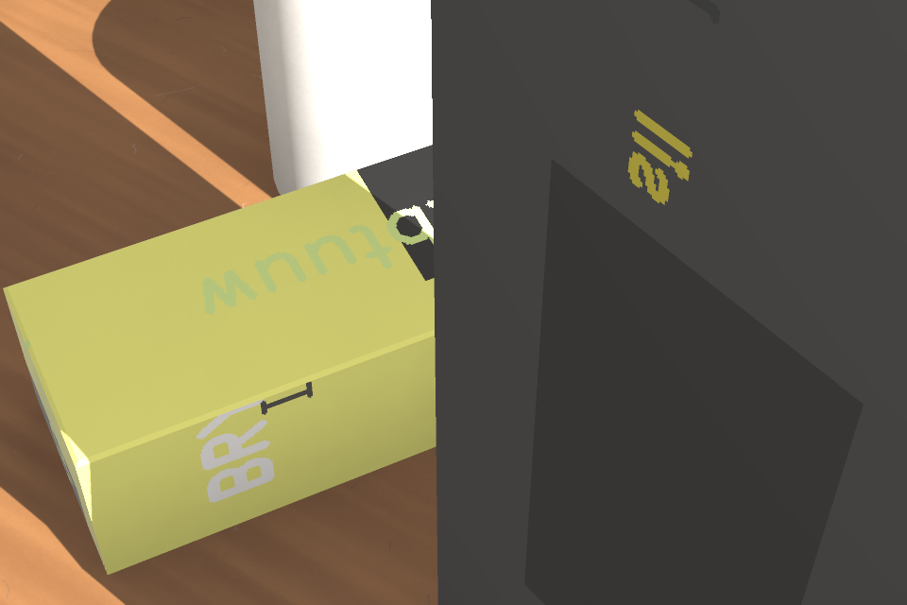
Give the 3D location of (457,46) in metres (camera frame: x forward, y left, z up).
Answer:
(0.198, -0.001, 0.030)

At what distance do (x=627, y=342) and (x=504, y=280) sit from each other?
2.4cm

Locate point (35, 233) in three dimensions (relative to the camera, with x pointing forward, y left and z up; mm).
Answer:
(393, 98, 16)

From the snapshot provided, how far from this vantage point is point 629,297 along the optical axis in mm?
197

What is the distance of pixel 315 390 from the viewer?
32.0 centimetres

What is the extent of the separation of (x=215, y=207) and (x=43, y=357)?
0.290 feet

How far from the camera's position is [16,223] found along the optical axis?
1.296 feet

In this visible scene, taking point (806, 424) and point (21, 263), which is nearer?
point (806, 424)

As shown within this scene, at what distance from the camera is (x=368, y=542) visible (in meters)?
0.338

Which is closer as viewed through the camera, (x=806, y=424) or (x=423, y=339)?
(x=806, y=424)

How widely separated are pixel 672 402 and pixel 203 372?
137 millimetres

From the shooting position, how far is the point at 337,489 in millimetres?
346

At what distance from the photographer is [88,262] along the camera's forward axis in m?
0.335

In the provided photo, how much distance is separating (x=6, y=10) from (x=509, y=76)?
287 mm

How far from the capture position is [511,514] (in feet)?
0.843

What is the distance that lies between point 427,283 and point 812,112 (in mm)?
182

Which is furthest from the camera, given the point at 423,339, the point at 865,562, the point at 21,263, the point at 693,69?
the point at 21,263

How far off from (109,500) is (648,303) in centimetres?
15.4

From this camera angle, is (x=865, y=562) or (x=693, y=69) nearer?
(x=693, y=69)

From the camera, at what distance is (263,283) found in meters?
0.332

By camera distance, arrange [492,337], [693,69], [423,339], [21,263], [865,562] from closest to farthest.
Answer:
1. [693,69]
2. [865,562]
3. [492,337]
4. [423,339]
5. [21,263]

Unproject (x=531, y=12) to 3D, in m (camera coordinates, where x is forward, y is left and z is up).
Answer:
(0.182, -0.008, 0.032)

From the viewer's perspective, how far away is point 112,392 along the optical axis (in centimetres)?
31.4
